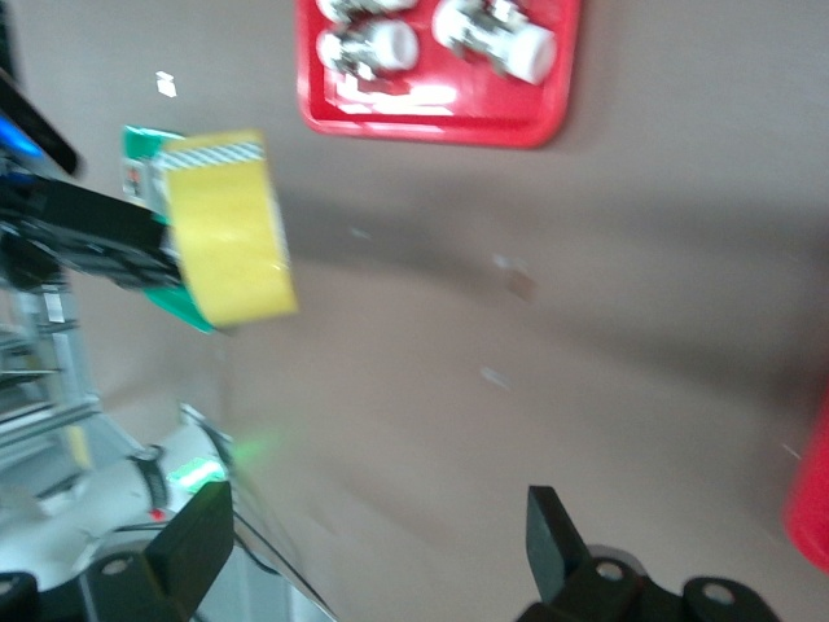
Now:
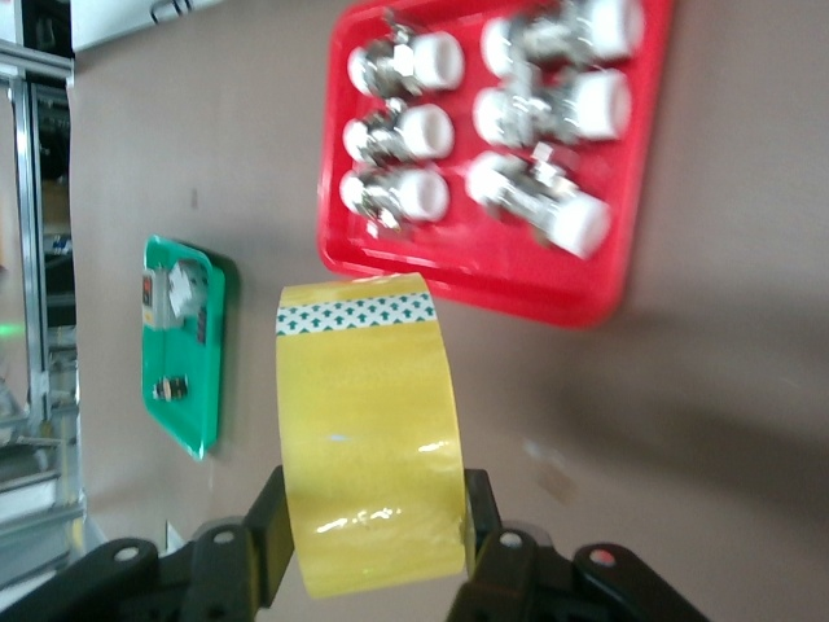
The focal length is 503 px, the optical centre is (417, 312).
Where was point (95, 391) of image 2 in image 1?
[92, 297]
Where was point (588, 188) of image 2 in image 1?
[537, 20]
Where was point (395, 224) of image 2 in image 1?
[372, 76]
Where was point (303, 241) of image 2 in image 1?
[285, 110]
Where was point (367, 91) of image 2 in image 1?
out of view
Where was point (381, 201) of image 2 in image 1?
[358, 55]
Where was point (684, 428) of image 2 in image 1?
[618, 219]
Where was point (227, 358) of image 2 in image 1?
hidden
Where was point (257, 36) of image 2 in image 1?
out of view
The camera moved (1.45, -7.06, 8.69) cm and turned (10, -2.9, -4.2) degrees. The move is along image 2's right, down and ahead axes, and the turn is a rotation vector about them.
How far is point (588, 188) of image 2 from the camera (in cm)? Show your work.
Match in image 1: (537, 20)
Lens distortion: small
With the camera's turn undone = (537, 20) rotated by (-10, 2.9, 4.2) degrees = (570, 134)
Shift in y = 134 − 188 = -54 px
Pixels from centre = 134 − 312 = -178 px
Depth = (focal length × move down − pixels from centre × move ahead) / shift = (503 × (-7.06) − (-178) × 8.69) / (-54) = (-3551.18 − (-1546.82)) / (-54) = -2004.36 / (-54) = 37.1 cm
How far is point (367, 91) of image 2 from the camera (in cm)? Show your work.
Match in image 1: out of view, so can't triangulate
Depth by eye ≈ 46.6 cm
